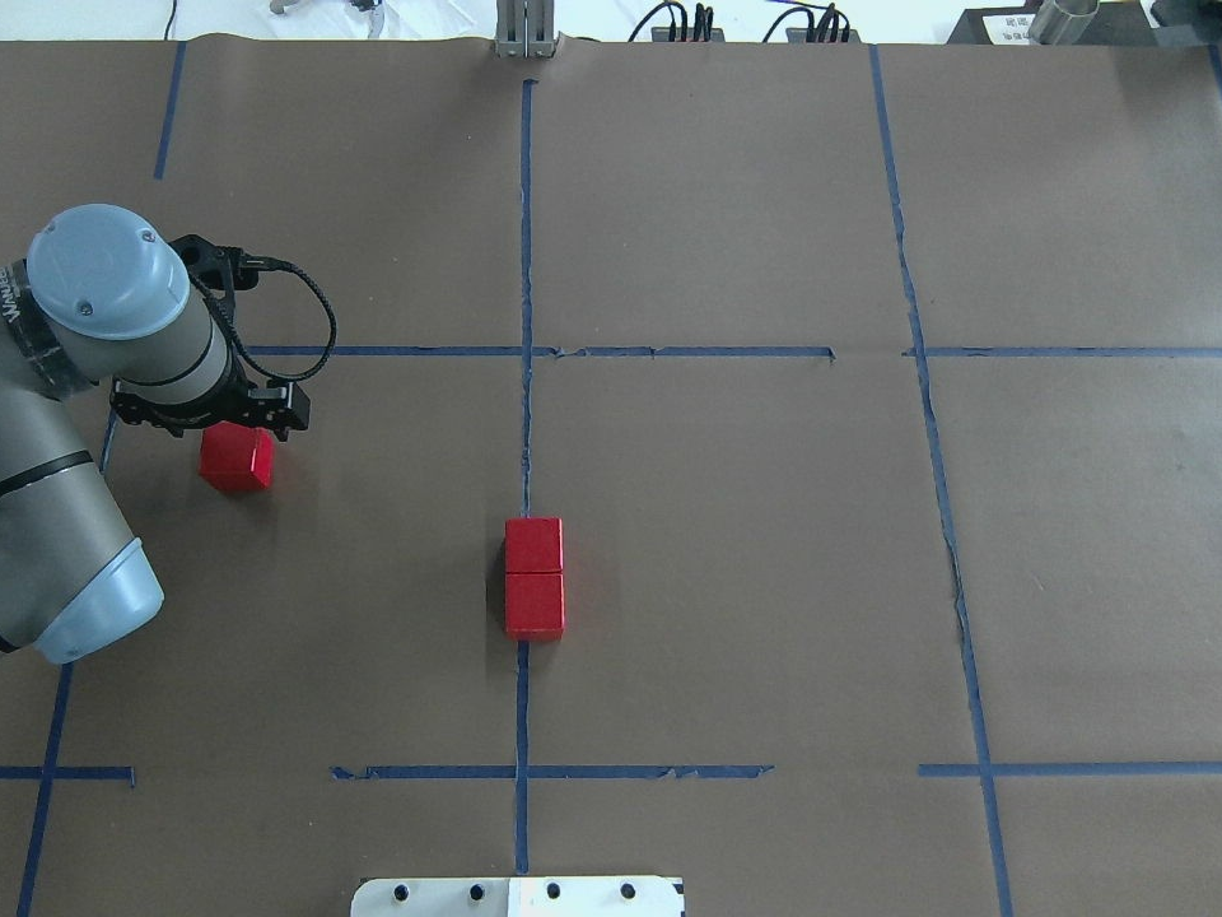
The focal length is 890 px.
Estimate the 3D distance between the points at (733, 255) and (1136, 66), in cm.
54.8
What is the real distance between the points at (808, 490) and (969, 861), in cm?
33.8
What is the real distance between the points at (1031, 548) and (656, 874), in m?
0.46
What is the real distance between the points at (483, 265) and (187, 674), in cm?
48.9
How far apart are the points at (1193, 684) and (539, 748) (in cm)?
58.3
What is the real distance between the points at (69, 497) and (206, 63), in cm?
69.6
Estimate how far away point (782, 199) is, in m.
0.97
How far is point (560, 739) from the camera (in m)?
0.76
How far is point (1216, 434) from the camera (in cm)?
86.9
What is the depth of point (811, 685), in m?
0.79
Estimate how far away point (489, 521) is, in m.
0.83
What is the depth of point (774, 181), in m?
0.97
